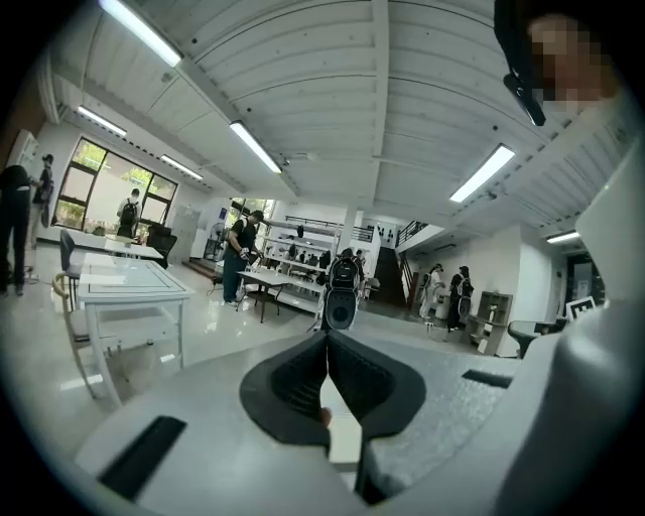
The estimated depth of the point at 339,154 from the camera is 2.14 m.
The point at 263,150 is at a depth of 1.85 m.
Between the point at 300,258 and the point at 245,188, the one that comes first in depth is the point at 300,258.
Seen from the camera, the point at 359,317 lies at a depth of 3.32 m.
In this image, the depth of the point at 286,330 is roughly 2.12 m.
distance from the point at 263,150 to the point at 359,317 is roughly 3.69 m
The point at 286,330 and the point at 300,258 are 1.57 m apart.
